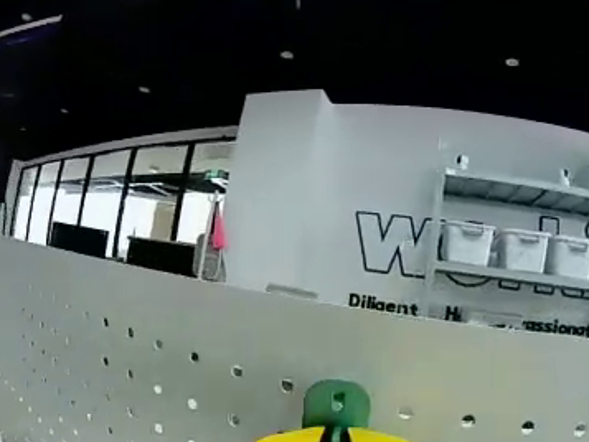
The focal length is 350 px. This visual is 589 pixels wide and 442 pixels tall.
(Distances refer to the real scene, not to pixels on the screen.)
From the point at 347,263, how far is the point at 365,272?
161mm

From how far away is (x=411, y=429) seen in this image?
0.376 ft

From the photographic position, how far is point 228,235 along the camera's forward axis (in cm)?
281.8

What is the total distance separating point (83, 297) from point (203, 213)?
12.127 feet

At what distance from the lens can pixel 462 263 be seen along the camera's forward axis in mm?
1809

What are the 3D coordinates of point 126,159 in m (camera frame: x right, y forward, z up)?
(-2.436, 4.620, 0.945)

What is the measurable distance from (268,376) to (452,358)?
0.259 ft

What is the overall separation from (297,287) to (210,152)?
2145 millimetres

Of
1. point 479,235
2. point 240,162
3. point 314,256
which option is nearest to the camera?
point 479,235

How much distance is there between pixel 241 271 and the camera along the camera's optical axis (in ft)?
8.93

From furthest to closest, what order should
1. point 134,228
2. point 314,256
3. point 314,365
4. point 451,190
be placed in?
point 134,228 → point 314,256 → point 451,190 → point 314,365

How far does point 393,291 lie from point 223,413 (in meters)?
2.47

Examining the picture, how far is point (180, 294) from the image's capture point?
0.551 ft

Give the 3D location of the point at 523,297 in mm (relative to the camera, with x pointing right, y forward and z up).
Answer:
(1628, 2066, -510)

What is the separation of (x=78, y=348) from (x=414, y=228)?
2.52m

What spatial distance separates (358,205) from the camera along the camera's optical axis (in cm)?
268.6

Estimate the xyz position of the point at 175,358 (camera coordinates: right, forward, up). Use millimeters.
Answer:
(-63, 164, -69)

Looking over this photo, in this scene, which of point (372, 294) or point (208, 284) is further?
point (372, 294)

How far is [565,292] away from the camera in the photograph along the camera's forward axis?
1943 millimetres

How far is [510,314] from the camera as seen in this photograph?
6.834 ft

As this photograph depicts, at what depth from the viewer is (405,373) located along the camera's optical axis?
0.395ft

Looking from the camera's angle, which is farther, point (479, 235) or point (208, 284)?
point (479, 235)

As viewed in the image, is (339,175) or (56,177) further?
(56,177)
